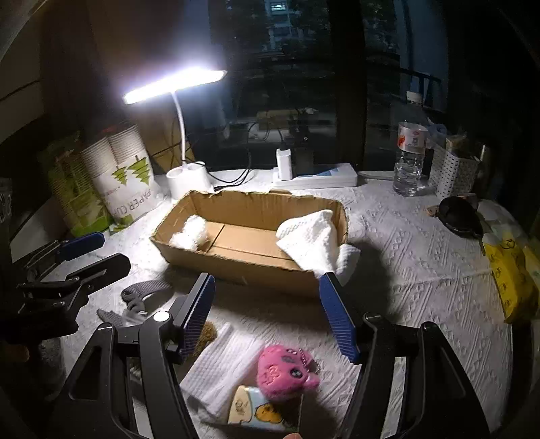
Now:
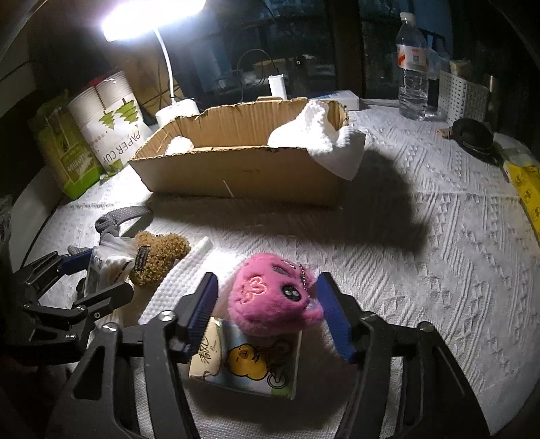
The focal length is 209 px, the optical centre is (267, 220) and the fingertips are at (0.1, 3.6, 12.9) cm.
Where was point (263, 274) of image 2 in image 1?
[278, 363]
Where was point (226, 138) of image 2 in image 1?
[237, 219]
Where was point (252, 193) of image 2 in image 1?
[264, 285]
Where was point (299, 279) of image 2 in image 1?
[301, 361]
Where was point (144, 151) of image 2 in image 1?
[163, 226]
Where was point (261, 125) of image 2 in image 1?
[270, 213]
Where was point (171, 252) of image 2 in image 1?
[203, 337]
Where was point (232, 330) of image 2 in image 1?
[258, 394]
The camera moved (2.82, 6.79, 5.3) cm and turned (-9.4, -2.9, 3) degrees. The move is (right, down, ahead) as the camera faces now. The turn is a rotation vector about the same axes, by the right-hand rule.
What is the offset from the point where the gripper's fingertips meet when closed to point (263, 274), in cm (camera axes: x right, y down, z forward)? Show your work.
Same point in image 1: (278, 363)
Lens distortion: too large to triangulate
Depth by eye ≈ 11.3 cm
Right of the camera = (x - centre x) * depth / focal length = (263 - 267) * 11.3 / 209 = -0.2 cm
Down from the camera = (y - centre y) * depth / focal length = (274 - 220) * 11.3 / 209 = 2.9 cm
Offset = (right, down, depth) - fingertips = (-0.2, 2.9, 11.3) - (0.1, 3.6, 12.9) = (-0.3, -0.7, -1.6) cm
If I closed now, would that point be between the fingertips? maybe
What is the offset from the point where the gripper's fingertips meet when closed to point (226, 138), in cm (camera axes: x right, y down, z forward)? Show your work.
Same point in image 1: (237, 219)
Lens distortion: too large to triangulate
Depth by eye ≈ 29.9 cm
Right of the camera ≈ -6.2 cm
Down from the camera ≈ -12.6 cm
Offset = (right, down, depth) - fingertips = (-6.2, -12.6, 29.9) - (0.1, 3.6, 12.9) = (-6.3, -16.2, 17.0) cm
If I closed now, would that point be between the fingertips? no
